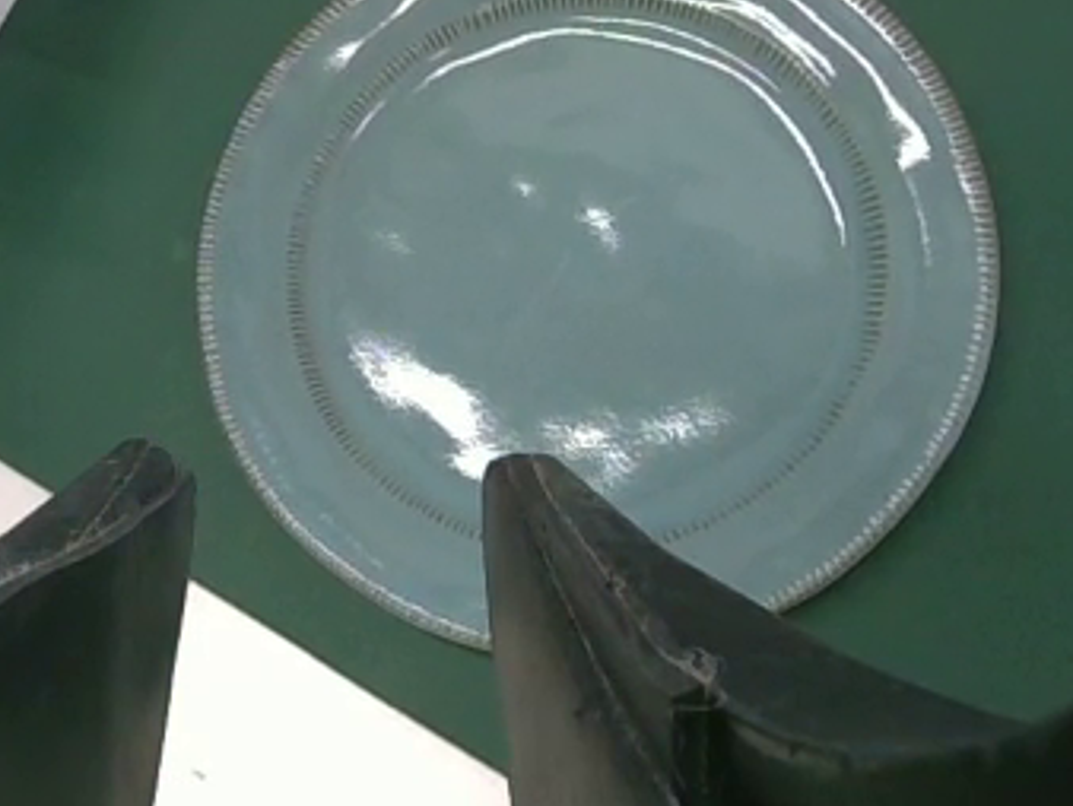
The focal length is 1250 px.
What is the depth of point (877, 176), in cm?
34.3
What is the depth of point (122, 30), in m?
0.429
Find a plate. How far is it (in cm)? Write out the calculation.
Pixel: (617, 249)
Endpoints: (202, 317), (992, 215)
Size in pixels = √((992 - 202)² + (317 - 215)²) = 797 px
Real size ≈ 22.1 cm
Depth = focal length · real size / size in pixels = 1250 · 22.1 / 797 = 34.7 cm
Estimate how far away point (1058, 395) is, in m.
0.327
